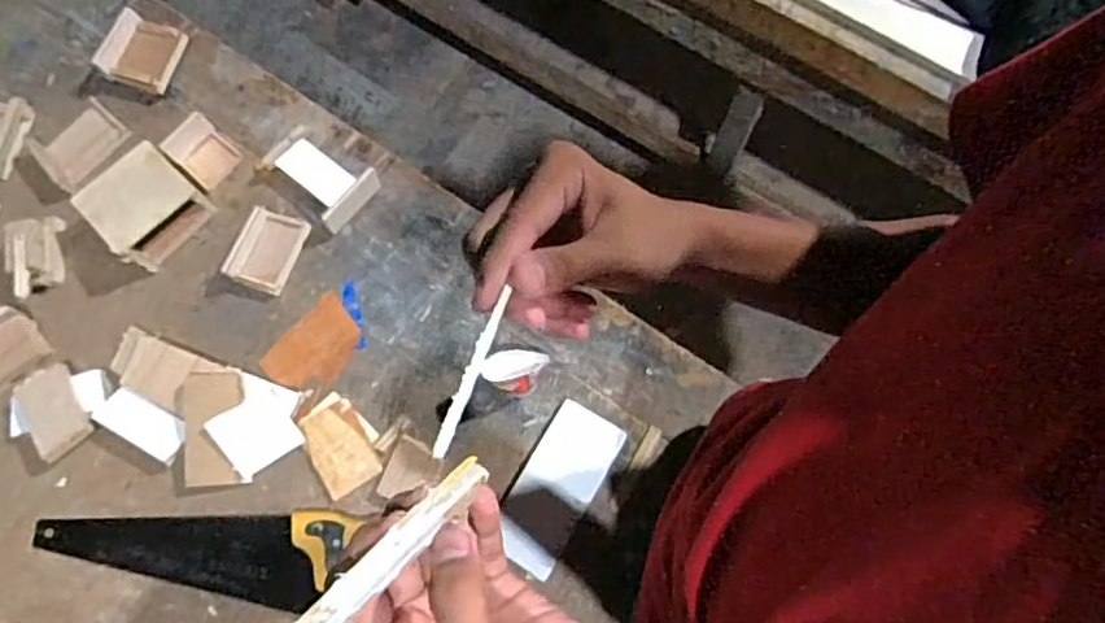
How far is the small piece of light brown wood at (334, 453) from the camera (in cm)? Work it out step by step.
Endpoints: (320, 401), (366, 483)
Real size ≈ 10.1 cm
Size in pixels = √((366 − 320)² + (483 − 401)²) = 94 px
Focal length ≈ 730 px
Distance from the camera = focal length × real size / size in pixels = 730 × 10.1 / 94 = 78.4 cm
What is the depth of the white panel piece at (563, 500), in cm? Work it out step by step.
Endpoints: (596, 415), (511, 561)
Real size ≈ 17.1 cm
Size in pixels = √((596 − 511)² + (561 − 415)²) = 169 px
Distance from the camera = focal length × real size / size in pixels = 730 × 17.1 / 169 = 73.9 cm
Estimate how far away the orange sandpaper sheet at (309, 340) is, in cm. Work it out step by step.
Endpoints: (265, 375), (344, 297)
Real size ≈ 12.3 cm
Size in pixels = √((344 − 265)² + (375 − 297)²) = 111 px
Distance from the camera = focal length × real size / size in pixels = 730 × 12.3 / 111 = 80.9 cm
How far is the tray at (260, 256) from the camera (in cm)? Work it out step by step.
Endpoints: (282, 214), (248, 286)
Real size ≈ 9.0 cm
Size in pixels = √((282 − 248)² + (286 − 214)²) = 80 px
Distance from the camera = focal length × real size / size in pixels = 730 × 9.0 / 80 = 82.1 cm
